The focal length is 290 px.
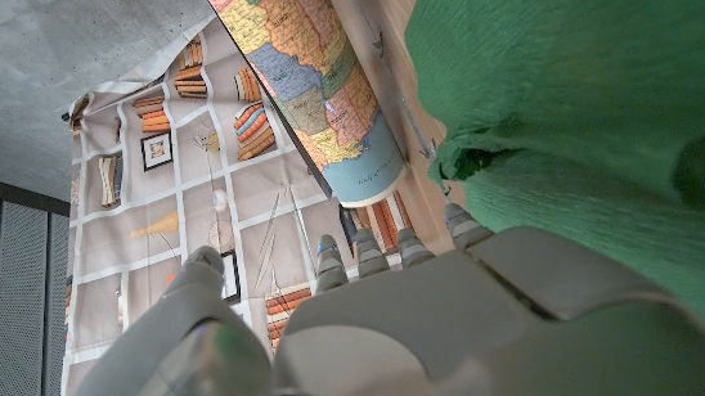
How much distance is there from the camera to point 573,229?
169 millimetres

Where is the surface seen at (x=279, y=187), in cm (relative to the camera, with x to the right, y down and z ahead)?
(-18.2, -2.4, 69.1)

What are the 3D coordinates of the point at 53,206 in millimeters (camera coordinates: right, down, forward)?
(-1522, 40, 1307)

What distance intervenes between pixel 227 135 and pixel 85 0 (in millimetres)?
536

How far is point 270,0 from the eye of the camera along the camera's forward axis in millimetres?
269

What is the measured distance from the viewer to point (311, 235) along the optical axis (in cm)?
64.1

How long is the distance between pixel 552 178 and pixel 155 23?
1.144 m

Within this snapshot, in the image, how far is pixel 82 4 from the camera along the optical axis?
74.3 centimetres

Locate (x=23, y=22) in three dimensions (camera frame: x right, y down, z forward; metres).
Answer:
(-0.925, -0.454, 0.718)

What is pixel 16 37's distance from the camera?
2.419 ft

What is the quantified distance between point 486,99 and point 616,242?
85 mm

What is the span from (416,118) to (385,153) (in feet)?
0.199

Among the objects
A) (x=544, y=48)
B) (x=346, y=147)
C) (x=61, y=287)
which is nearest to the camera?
(x=544, y=48)

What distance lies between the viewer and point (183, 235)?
2.215 feet

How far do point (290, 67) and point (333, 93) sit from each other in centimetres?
5.7

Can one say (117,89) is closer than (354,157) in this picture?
No

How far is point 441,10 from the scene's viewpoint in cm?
20.2

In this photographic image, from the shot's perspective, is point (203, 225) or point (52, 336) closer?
point (203, 225)

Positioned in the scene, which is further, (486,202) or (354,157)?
(354,157)

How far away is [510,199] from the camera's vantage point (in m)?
0.218

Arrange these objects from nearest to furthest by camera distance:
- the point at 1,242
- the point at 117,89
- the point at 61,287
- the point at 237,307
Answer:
the point at 237,307 → the point at 117,89 → the point at 1,242 → the point at 61,287

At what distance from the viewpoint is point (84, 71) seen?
0.886 m

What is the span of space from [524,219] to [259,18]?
283 mm
